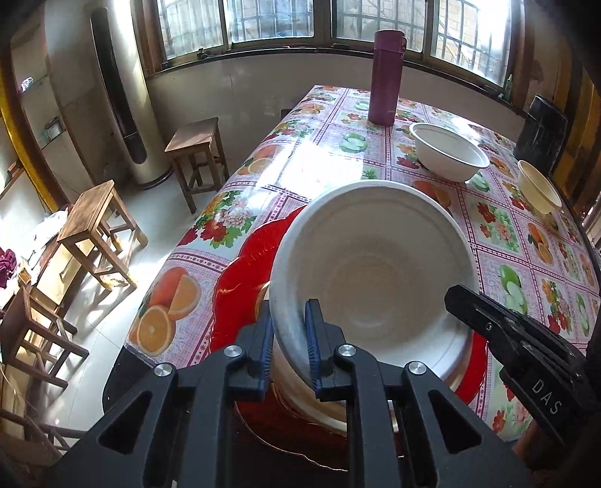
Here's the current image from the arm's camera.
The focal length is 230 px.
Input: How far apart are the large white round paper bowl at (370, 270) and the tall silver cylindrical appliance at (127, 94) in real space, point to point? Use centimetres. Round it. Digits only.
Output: 177
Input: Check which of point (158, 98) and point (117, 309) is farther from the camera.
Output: point (158, 98)
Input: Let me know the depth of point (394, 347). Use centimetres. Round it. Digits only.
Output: 13
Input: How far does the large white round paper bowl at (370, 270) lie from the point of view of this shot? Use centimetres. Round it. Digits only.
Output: 16
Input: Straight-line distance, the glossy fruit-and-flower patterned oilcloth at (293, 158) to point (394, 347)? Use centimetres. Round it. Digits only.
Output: 28
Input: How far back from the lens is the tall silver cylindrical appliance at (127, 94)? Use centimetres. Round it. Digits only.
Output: 102
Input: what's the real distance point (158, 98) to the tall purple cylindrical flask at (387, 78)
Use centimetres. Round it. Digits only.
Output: 176
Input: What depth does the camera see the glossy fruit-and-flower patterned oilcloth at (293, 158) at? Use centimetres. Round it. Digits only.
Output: 32
